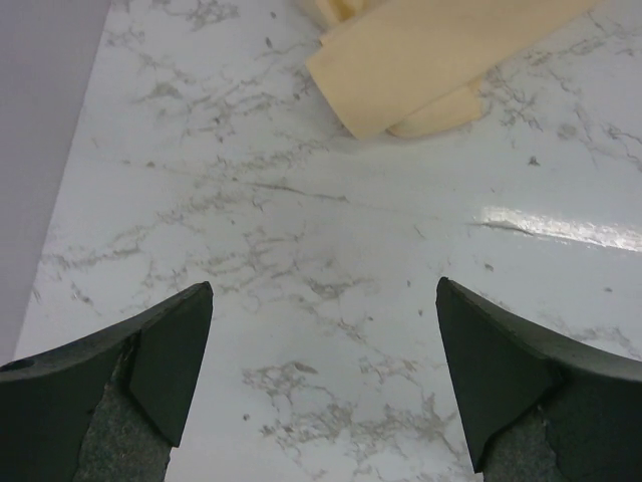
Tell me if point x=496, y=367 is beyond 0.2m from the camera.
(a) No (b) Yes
(a) No

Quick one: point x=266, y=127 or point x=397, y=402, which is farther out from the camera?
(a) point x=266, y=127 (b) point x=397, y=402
(a) point x=266, y=127

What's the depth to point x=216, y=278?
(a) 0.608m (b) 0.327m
(b) 0.327m

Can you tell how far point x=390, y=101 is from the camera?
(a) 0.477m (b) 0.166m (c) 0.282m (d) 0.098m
(c) 0.282m

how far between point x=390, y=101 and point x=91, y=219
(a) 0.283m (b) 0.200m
(a) 0.283m

